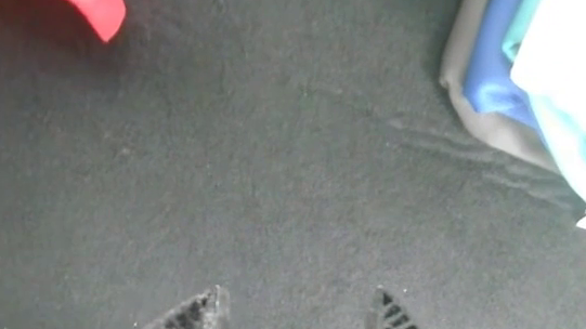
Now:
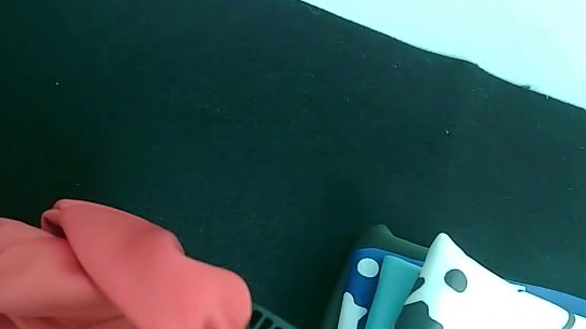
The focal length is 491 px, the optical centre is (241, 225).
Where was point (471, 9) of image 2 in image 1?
out of view
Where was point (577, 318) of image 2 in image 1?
out of view
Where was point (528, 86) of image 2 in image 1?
out of view
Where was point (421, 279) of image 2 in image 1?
out of view
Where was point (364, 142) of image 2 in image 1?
out of view
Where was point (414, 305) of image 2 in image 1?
out of view
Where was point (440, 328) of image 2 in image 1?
out of view
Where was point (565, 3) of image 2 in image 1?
out of view
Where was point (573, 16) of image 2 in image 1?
out of view
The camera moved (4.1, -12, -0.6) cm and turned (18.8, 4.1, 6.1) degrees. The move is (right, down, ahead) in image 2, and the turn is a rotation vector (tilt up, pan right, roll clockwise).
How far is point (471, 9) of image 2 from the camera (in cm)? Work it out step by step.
Match in image 1: out of view, so can't triangulate
Depth: about 30.2 cm
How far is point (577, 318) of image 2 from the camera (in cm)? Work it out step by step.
Match in image 1: out of view, so can't triangulate
Depth: about 22.2 cm
